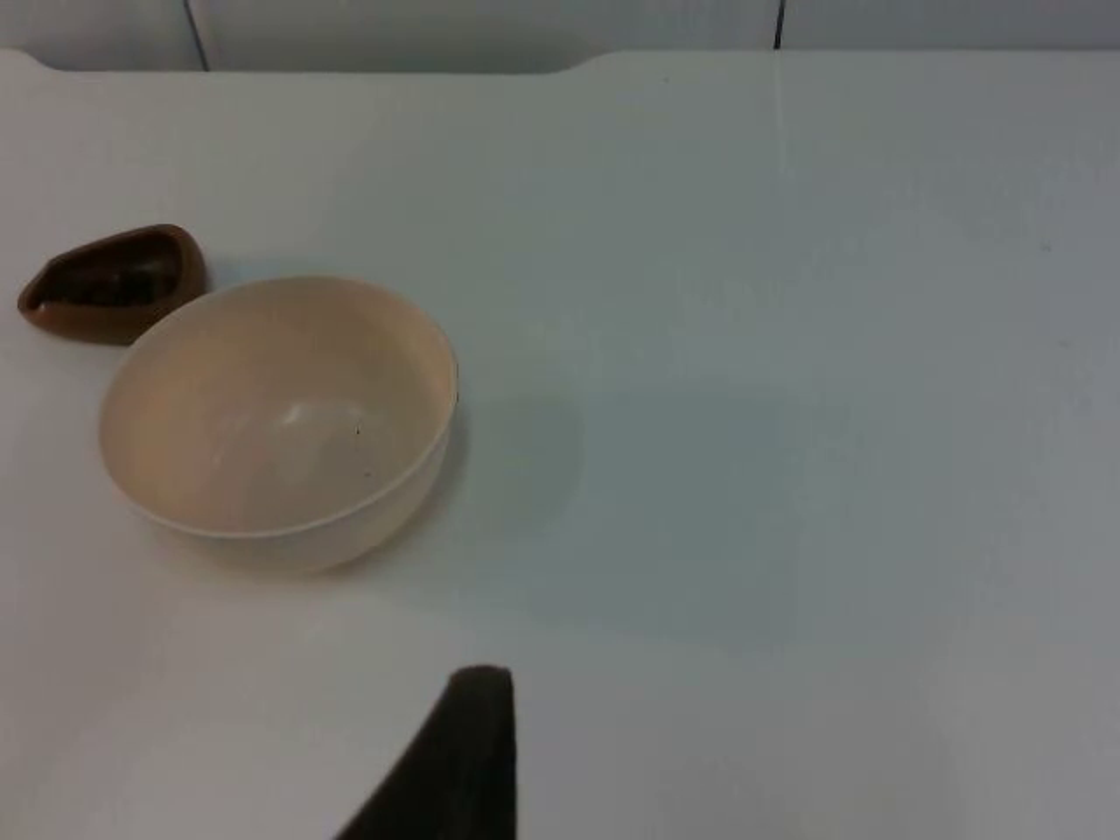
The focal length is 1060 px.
**Let's figure out how wide the bowl at (277, 415) is.
(A) 0.101 m (B) 0.143 m**
(B)

**How far does the bowl at (277, 415) lie from the point of view of this shot?
(A) 0.717 m (B) 0.359 m (C) 0.508 m (D) 0.254 m**
(C)

